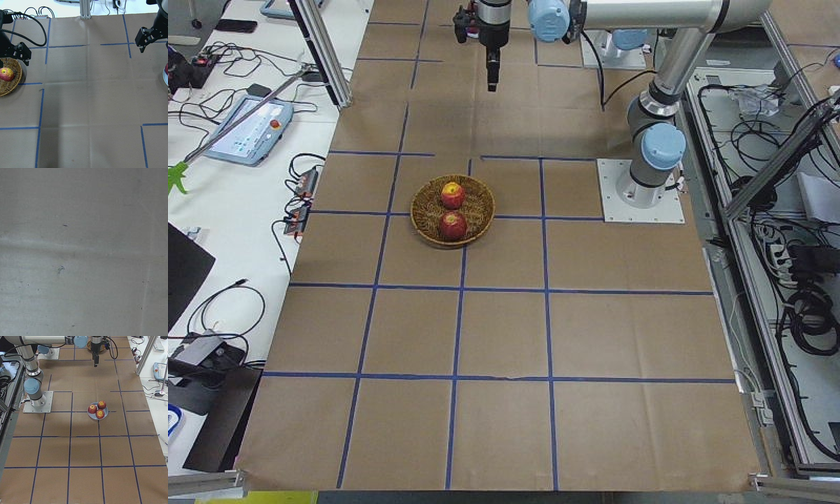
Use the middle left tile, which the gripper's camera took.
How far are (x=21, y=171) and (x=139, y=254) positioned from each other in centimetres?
19.4

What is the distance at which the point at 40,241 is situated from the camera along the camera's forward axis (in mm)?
463

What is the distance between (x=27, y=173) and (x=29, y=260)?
0.118 m

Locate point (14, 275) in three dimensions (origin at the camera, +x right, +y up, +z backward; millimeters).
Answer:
(-96, -33, -471)

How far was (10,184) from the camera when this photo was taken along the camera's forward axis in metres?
0.462

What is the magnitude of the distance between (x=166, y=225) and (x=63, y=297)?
177mm

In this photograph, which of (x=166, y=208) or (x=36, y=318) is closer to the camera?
(x=166, y=208)

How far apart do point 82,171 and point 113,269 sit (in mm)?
139

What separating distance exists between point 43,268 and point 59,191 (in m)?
0.108

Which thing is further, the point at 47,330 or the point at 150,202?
the point at 47,330

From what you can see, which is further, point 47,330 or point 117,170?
point 47,330

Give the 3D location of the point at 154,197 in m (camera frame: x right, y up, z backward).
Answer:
(0.095, 0.075, -0.437)

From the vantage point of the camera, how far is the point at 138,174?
0.438 metres

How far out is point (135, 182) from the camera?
439 mm

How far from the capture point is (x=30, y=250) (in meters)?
0.465

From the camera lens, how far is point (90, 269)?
0.456 metres

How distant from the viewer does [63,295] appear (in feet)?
1.525

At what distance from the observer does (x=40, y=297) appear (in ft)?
1.539

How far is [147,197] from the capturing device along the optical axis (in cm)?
43.8

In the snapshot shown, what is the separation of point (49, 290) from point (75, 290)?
0.036 meters

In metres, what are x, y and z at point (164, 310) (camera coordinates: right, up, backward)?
(0.113, -0.083, -0.447)
